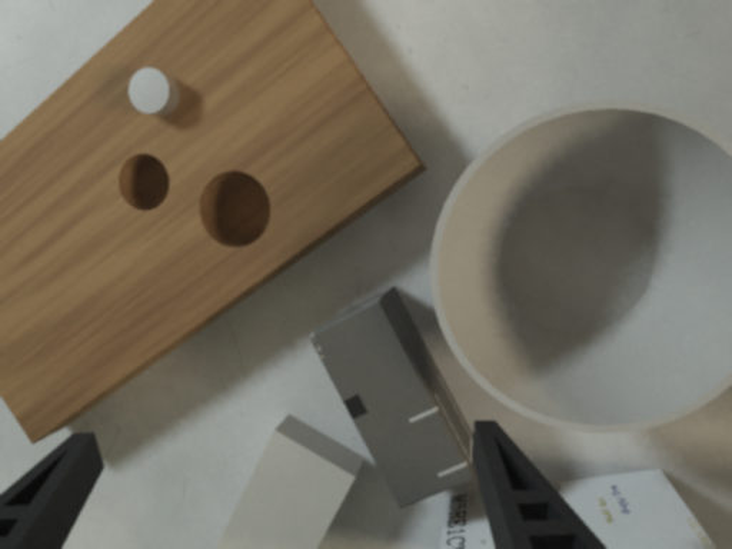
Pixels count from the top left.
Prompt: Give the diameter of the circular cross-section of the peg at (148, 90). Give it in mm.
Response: 14

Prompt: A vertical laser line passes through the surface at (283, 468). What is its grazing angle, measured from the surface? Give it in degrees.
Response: 90

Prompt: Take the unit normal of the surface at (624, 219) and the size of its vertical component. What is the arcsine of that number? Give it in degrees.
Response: 90

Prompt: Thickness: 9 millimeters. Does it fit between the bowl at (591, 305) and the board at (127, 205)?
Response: Yes

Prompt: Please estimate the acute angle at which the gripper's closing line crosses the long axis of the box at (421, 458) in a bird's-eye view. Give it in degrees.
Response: 63

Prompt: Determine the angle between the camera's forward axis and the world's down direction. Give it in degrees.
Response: 13

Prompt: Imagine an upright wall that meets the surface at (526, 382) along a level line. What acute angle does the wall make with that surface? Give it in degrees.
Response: 25

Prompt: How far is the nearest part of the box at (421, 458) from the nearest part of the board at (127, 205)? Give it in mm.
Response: 24

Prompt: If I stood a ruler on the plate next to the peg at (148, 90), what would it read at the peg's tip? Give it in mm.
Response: 6

